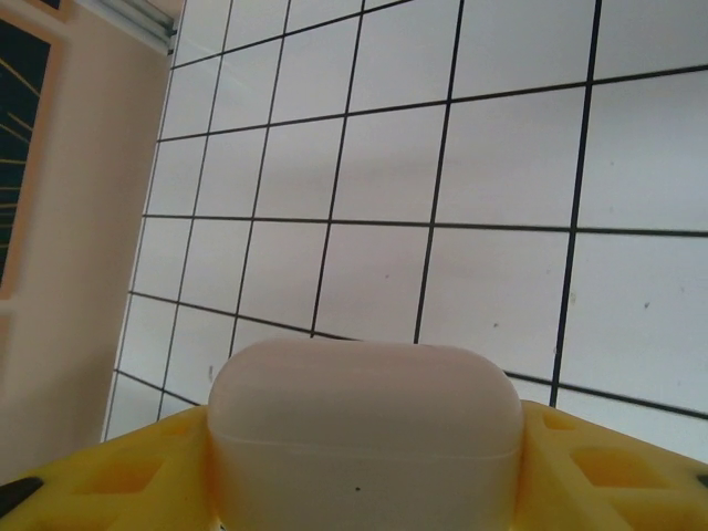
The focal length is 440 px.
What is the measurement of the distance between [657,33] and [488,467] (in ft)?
1.041

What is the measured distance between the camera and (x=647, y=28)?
0.275 meters

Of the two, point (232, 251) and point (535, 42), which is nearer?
point (535, 42)

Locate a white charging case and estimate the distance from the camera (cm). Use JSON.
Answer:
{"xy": [365, 426], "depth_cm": 7.2}

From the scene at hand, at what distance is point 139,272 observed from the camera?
552 millimetres

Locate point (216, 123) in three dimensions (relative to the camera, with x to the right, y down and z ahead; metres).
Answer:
(-0.161, -0.171, 0.508)

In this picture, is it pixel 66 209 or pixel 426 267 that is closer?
pixel 426 267

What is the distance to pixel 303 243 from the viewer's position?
40.9cm

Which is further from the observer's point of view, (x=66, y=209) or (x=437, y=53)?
(x=66, y=209)

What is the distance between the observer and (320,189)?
16.00 inches

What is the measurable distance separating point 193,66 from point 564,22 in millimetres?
438

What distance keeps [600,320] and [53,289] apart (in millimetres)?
606

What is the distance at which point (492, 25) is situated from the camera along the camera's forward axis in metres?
0.334

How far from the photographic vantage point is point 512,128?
0.314 m

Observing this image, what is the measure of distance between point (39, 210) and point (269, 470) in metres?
0.605

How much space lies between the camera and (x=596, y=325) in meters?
0.268

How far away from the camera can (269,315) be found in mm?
419

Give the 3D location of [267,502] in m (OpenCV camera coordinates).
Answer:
(-0.015, 0.040, 0.075)
